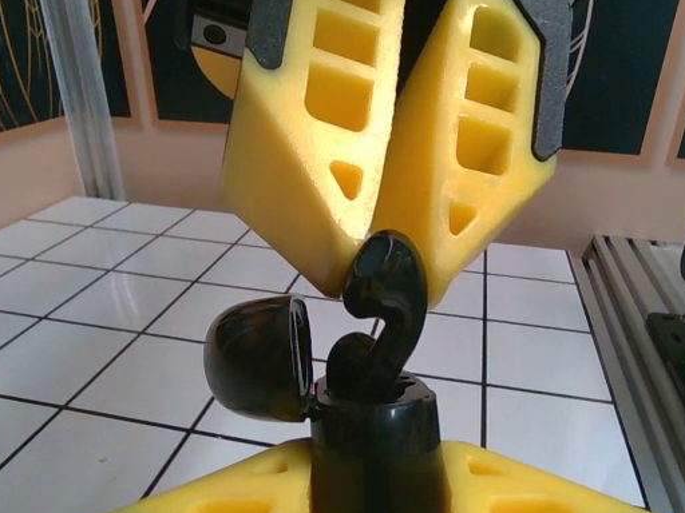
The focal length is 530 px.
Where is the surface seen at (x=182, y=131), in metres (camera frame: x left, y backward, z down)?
(0.231, -0.786, -0.181)

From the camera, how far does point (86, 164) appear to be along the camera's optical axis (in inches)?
32.05

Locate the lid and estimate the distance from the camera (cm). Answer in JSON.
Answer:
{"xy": [256, 357], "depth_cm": 8.1}

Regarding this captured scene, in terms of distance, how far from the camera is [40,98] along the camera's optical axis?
2.402ft

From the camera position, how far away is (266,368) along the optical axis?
80 mm

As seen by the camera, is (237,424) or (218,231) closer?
(237,424)

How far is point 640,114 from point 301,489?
2.274 ft

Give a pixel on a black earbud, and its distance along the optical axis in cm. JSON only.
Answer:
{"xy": [387, 293], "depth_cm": 8.1}

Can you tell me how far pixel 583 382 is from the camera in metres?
0.41

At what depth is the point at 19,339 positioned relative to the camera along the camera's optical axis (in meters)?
0.47

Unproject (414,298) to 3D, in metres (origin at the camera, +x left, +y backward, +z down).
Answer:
(-0.011, -0.083, 0.007)

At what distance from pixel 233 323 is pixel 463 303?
464mm

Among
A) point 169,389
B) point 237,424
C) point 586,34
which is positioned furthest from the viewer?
point 586,34

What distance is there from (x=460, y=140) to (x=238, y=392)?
0.196 feet

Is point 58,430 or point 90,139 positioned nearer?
point 58,430

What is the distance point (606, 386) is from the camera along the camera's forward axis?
40.9 centimetres

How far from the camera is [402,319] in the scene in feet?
0.27

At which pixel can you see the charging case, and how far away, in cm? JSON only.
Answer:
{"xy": [371, 512], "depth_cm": 7.4}

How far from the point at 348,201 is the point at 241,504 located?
0.05 metres

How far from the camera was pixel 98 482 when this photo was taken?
1.077ft
